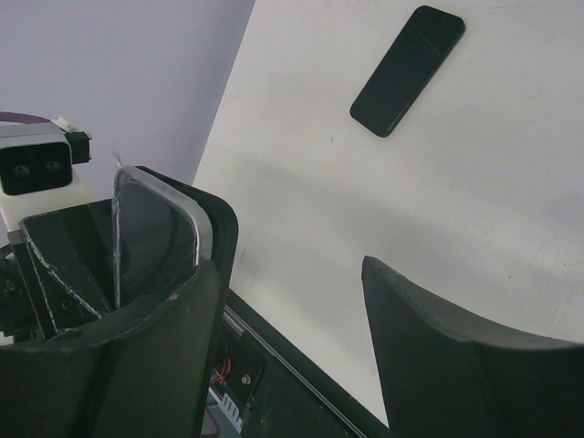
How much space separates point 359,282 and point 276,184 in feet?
0.653

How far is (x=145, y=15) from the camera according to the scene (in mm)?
610

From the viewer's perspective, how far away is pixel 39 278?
0.225m

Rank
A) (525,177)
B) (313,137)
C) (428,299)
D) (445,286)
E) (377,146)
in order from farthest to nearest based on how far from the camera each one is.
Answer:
(313,137)
(377,146)
(445,286)
(525,177)
(428,299)

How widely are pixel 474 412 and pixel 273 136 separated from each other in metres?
0.522

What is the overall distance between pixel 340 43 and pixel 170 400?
50.3cm

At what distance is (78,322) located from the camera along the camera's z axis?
0.227 metres

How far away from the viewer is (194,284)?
0.375 ft

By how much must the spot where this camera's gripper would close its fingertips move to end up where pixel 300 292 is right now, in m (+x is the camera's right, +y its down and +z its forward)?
(0.011, 0.073, 0.323)

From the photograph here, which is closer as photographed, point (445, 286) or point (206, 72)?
point (445, 286)

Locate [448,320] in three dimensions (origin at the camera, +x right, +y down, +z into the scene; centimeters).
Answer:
(3.6, 2.2, 8.1)

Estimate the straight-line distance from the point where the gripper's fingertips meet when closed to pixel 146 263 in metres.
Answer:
0.073

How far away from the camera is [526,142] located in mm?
322

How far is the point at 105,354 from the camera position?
6.1cm

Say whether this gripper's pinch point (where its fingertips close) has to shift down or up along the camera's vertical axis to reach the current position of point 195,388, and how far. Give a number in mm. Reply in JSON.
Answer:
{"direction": "down", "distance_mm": 36}

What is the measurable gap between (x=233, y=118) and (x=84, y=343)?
1.996ft

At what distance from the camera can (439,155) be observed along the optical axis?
374mm

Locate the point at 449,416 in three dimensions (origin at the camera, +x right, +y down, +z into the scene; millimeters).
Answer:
(31, 38, 70)

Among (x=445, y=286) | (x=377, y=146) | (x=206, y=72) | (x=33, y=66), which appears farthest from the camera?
(x=206, y=72)

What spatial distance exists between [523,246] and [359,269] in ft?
0.549

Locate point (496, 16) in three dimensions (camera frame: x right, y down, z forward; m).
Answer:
(0.206, -0.209, 0.356)

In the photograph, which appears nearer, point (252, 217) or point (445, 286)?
point (445, 286)

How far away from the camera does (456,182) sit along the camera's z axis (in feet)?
1.177

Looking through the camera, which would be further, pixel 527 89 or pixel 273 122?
pixel 273 122

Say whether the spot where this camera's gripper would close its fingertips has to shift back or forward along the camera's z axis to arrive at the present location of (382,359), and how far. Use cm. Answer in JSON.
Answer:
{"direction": "back", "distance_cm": 3.2}

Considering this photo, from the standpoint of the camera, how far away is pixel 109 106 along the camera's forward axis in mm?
626

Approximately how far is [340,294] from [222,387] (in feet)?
0.853
